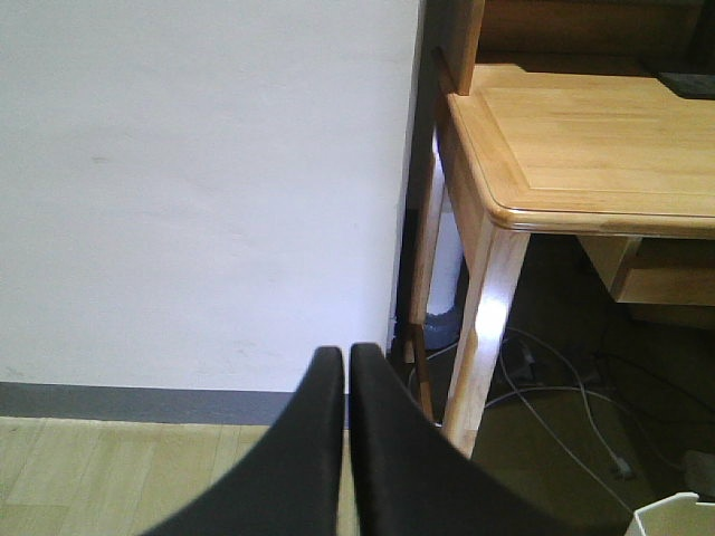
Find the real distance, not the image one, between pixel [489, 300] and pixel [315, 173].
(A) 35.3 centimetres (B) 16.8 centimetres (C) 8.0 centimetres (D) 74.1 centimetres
(A)
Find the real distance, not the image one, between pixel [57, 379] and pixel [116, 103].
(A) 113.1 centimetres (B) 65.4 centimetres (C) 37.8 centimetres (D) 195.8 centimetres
(B)
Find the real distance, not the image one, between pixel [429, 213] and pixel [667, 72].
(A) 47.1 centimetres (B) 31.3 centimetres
(A)
